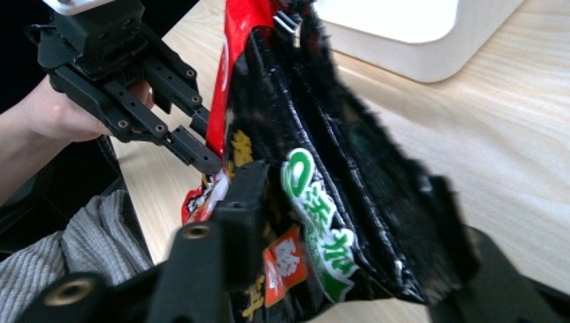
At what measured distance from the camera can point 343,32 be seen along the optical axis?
0.771 feet

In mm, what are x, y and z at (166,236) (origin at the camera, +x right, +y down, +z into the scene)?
(-115, 72, 282)

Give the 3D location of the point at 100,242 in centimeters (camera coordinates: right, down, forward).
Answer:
(-20.4, 9.1, 32.2)

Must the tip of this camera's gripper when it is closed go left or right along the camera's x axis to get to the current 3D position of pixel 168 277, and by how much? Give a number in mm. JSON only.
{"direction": "left", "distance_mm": 32}

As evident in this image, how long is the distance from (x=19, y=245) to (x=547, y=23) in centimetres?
63.7

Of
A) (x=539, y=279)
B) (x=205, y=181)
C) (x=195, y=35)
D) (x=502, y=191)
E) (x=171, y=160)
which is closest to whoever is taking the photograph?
(x=539, y=279)

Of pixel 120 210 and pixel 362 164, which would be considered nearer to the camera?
pixel 362 164

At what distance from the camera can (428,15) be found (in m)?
0.19

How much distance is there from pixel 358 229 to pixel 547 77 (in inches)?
7.62

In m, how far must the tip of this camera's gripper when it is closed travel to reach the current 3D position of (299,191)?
0.02

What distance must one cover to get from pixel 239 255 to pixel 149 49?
0.21 meters

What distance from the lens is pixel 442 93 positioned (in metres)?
0.21

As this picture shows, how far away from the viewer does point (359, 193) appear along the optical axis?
7.9 centimetres

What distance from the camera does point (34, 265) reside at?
288 millimetres

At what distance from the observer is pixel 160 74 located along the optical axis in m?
0.22

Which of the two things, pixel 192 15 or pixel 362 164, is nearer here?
pixel 362 164

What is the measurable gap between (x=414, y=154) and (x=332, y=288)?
142 millimetres

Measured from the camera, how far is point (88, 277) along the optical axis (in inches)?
2.49

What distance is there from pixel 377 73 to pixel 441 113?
0.07 meters

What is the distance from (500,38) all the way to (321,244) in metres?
0.22

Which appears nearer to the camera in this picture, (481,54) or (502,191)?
(502,191)

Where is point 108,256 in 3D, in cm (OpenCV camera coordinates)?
(-18.8, 10.1, 30.9)

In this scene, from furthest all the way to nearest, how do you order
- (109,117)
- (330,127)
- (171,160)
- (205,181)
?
1. (171,160)
2. (205,181)
3. (109,117)
4. (330,127)

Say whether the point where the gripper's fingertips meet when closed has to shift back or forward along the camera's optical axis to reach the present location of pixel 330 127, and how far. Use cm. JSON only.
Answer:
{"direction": "back", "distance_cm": 2.6}

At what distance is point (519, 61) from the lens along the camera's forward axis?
19.7 cm

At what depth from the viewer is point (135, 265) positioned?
308 mm

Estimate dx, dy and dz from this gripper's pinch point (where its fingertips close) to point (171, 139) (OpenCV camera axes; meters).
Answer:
(-0.089, -0.022, 0.094)
